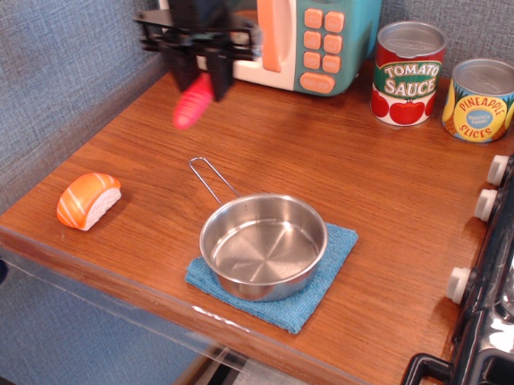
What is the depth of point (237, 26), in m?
0.401
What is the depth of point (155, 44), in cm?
43.8
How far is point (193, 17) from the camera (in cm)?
39.8
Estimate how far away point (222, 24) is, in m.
0.405
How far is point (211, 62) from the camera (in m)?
0.421
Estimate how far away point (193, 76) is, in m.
0.459
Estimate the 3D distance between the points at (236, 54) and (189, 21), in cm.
4.2
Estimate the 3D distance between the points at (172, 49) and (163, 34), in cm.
1.5
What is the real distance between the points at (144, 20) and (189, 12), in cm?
4.7
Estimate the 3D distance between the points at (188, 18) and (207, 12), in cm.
1.6
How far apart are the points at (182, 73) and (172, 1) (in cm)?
6.3
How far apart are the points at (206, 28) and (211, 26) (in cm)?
0.4
